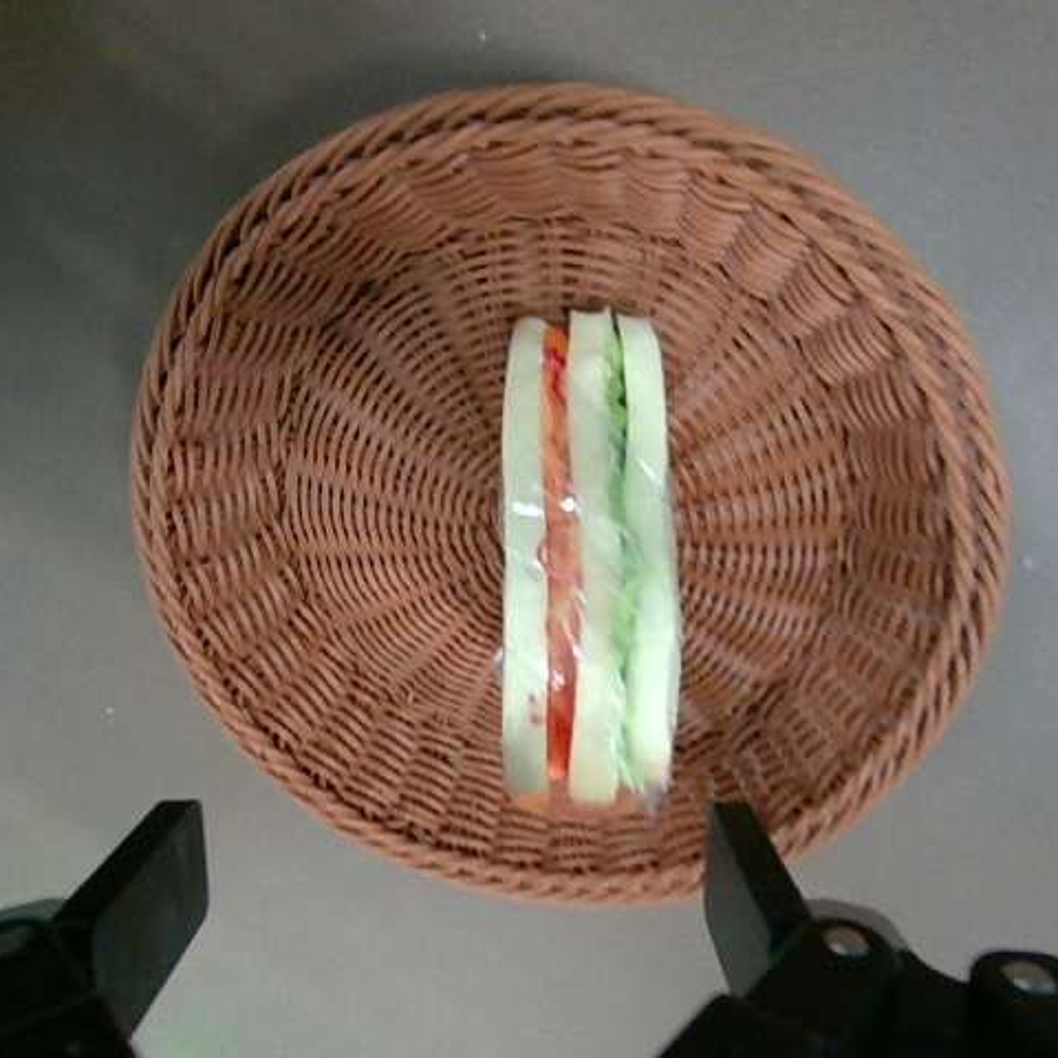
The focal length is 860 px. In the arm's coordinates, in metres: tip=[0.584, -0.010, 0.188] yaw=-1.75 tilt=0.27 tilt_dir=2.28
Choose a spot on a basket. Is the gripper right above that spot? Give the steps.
Basket: pixel (325, 444)
Spot straight below the gripper: (529, 626)
Error right in the picture ≈ -0.094 m
Error up in the picture ≈ 0.024 m
Picture right, in the arm's axes = (cos(yaw), sin(yaw)) = (cos(-1.75), sin(-1.75)) = (-0.178, -0.984)
Picture up, in the arm's axes = (-sin(yaw), cos(yaw)) = (0.984, -0.178)
Move = error right × picture right + error up × picture up = -0.094 × (-0.178, -0.984) + 0.024 × (0.984, -0.178) = (0.040, 0.088) m
New position = tip + move = (0.584, -0.010) + (0.040, 0.088) = (0.624, 0.078) m
Length of the move = √(0.040² + 0.088²) = 0.097 m
Lined up (within 0.02 m)? 0.097 ≥ 0.02, so no
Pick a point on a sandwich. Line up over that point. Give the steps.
Sandwich: pixel (580, 596)
Spot straight below the gripper: (529, 626)
Error right in the picture ≈ 0.013 m
Error up in the picture ≈ 0.005 m
Picture right, in the arm's axes = (cos(yaw), sin(yaw)) = (cos(-1.75), sin(-1.75)) = (-0.178, -0.984)
Picture up, in the arm's axes = (-sin(yaw), cos(yaw)) = (0.984, -0.178)
Move = error right × picture right + error up × picture up = 0.013 × (-0.178, -0.984) + 0.005 × (0.984, -0.178) = (0.003, -0.014) m
New position = tip + move = (0.584, -0.010) + (0.003, -0.014) = (0.587, -0.024) m
Length of the move = √(0.003² + (-0.014)²) = 0.014 m
Lined up before the move (within 0.02 m)? 0.014 < 0.02, so yes
